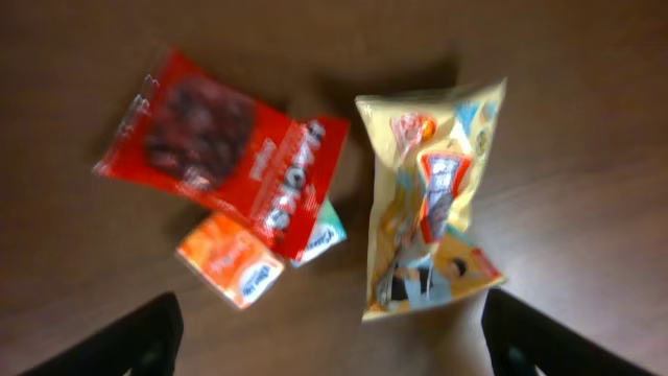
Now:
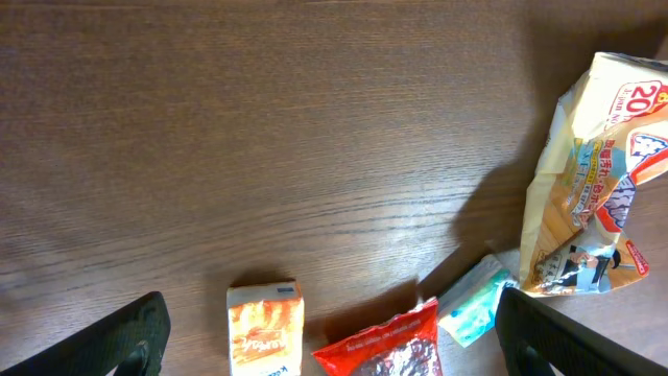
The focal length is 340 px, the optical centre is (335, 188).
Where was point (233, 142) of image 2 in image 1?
[97, 222]
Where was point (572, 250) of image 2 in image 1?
[396, 266]
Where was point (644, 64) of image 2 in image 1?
[402, 102]
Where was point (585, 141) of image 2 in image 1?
[397, 169]
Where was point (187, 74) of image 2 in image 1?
[53, 179]
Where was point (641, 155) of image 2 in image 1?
[446, 172]
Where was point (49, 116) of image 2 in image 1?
out of view
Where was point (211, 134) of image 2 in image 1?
[79, 219]
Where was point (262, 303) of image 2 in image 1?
hidden
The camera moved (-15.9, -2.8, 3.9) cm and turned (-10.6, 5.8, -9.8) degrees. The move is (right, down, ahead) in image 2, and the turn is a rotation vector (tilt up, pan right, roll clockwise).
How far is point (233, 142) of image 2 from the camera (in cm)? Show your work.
Match in image 1: (97, 222)
Lens distortion: small
Without the rotation = (97, 222) rotated by (10.6, -5.8, 9.8) degrees = (42, 111)
Parallax in x = 42 - 233 = -191 px
Pixels from centre = 42 - 335 = -293 px
Depth = (focal length * move right - pixels from centre * move ahead) / parallax = (340 * (-15.9) - (-293) * 3.9) / (-191) = (-5406 - (-1142.7)) / (-191) = -4263.3 / (-191) = 22.3 cm
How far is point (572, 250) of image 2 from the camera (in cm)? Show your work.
Match in image 1: (396, 266)
Lens distortion: small
Without the rotation = (396, 266) rotated by (10.6, -5.8, 9.8) degrees = (352, 207)
Parallax in x = 352 - 572 = -220 px
Pixels from centre = 352 - 335 = 17 px
Depth = (focal length * move right - pixels from centre * move ahead) / parallax = (340 * (-15.9) - 17 * 3.9) / (-220) = (-5406 - 66.3) / (-220) = -5472.3 / (-220) = 24.9 cm
